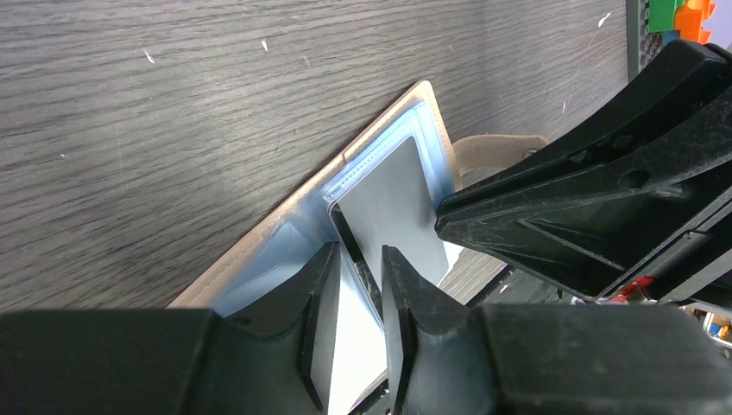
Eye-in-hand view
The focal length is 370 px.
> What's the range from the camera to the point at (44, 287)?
About 93mm from the camera.
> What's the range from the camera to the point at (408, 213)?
About 172mm from the camera.
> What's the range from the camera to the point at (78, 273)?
About 97mm from the camera.
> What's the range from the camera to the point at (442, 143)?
About 179mm from the camera.
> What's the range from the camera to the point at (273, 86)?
About 123mm from the camera.
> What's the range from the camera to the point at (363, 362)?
About 175mm from the camera.
